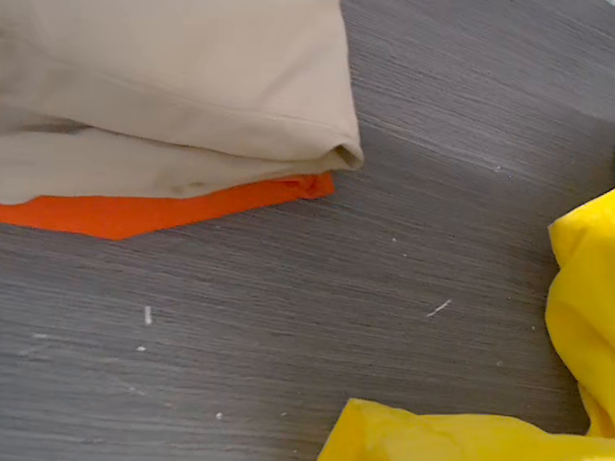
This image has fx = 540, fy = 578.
the surface at (161, 215) vs the surface at (506, 155) nearer camera - The surface at (161, 215).
the surface at (378, 30) z distance from camera - 427 mm.
the surface at (224, 265) to the surface at (397, 342) dist - 122 mm.
straight-line distance the surface at (129, 330) to the surface at (378, 30) - 269 mm.
est. distance the surface at (506, 155) to the surface at (562, 406) - 195 mm.
depth to the surface at (224, 265) - 352 mm.
depth reading for the surface at (129, 330) - 331 mm.
